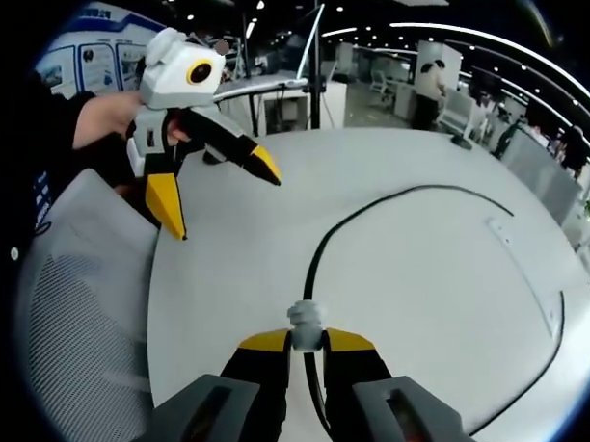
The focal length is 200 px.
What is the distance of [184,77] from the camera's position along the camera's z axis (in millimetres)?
122

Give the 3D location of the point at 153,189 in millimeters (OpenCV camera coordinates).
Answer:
(-101, -24, 121)

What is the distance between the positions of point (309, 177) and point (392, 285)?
0.771ft

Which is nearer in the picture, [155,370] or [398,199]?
[155,370]

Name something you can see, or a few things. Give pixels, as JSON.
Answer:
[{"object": "grey mesh chair", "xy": [79, 311]}]

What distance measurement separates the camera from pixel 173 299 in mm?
201

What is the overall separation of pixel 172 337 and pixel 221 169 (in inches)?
13.19

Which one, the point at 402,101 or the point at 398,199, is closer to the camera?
the point at 398,199

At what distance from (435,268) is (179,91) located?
34.4 cm

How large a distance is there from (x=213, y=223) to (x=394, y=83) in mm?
4506

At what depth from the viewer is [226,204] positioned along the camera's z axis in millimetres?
320

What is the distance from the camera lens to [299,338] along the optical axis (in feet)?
0.323

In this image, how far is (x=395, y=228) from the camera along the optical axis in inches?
10.64

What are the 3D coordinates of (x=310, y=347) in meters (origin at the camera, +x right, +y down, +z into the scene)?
(0.008, 0.068, 0.096)

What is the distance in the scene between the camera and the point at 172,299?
202 mm

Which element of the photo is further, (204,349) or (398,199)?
(398,199)

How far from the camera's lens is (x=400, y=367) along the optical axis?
5.54 inches

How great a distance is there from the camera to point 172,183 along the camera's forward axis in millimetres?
130
